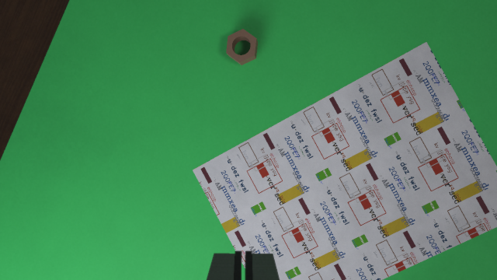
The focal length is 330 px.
Do I correct left or right to get aligned with the spot at [94, 263]? left
From the wrist camera view, is the sheet of paper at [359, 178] on the gripper's left side? Answer yes or no. No.
How far must the end effector travel sideways and vertically to aim directly at the nut, in inches? Leave out the unit. Count right and up as positive. (+0, +2)
